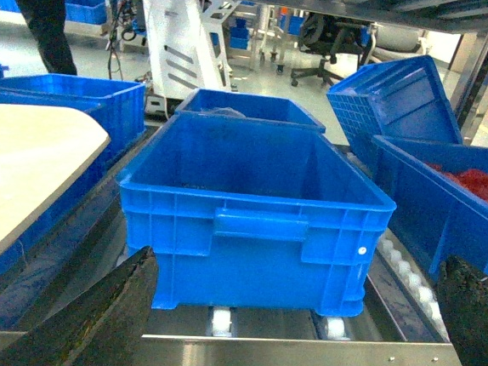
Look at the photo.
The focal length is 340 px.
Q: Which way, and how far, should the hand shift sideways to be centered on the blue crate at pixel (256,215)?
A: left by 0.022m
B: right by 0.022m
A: A
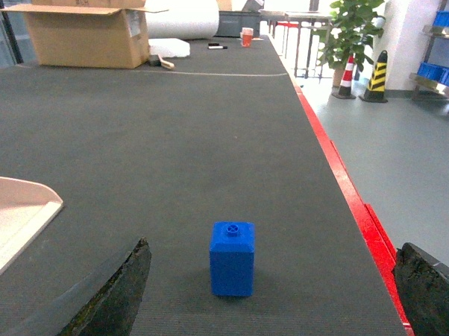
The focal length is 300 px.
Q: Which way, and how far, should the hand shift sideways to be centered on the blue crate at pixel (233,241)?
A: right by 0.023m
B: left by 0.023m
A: B
